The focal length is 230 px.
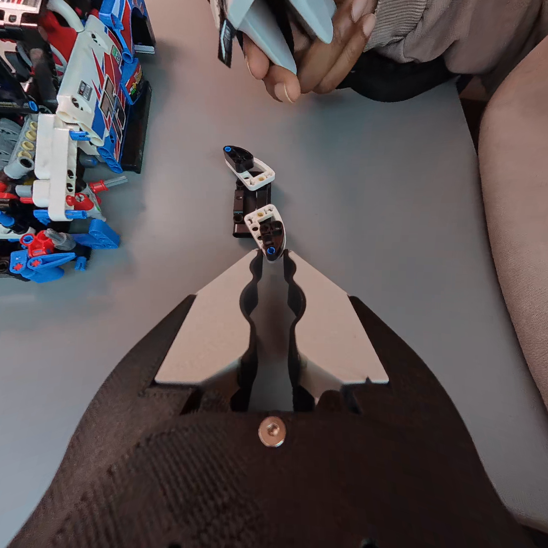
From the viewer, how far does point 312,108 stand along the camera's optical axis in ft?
0.738

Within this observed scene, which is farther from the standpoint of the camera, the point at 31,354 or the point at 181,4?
the point at 181,4

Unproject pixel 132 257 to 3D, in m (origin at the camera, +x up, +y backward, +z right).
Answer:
(0.012, -0.156, -0.096)

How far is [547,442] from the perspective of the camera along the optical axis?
0.141m

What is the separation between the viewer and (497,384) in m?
0.151

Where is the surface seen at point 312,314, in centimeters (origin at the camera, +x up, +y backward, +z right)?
(-1.5, -8.6, 1.5)

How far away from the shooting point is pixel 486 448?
137 mm

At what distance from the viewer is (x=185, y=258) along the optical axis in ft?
0.524

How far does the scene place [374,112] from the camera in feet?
0.760

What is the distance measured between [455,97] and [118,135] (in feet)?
1.098

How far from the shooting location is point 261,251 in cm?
13.6

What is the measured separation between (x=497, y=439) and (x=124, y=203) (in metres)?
0.290

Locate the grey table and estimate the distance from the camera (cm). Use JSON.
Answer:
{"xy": [370, 177], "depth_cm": 20.2}

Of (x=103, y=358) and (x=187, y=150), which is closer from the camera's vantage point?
(x=103, y=358)

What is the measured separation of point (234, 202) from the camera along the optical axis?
167mm

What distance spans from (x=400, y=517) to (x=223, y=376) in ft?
0.152

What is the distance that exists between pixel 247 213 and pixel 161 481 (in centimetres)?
14.9

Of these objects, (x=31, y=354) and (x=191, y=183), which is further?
(x=191, y=183)
